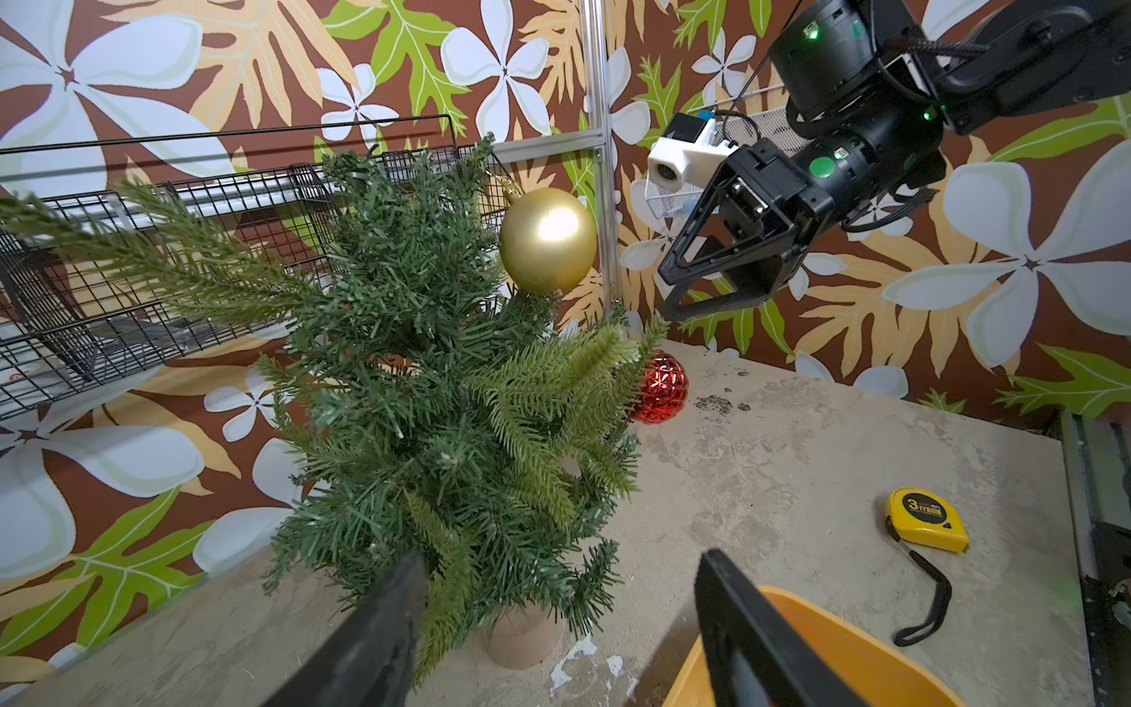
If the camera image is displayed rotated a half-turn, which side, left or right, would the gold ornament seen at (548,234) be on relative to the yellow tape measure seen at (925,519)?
right
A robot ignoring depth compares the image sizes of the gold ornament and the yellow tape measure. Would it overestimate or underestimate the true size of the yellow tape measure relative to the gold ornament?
underestimate
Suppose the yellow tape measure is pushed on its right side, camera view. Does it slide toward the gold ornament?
yes
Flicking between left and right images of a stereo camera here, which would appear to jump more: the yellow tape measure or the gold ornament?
the gold ornament
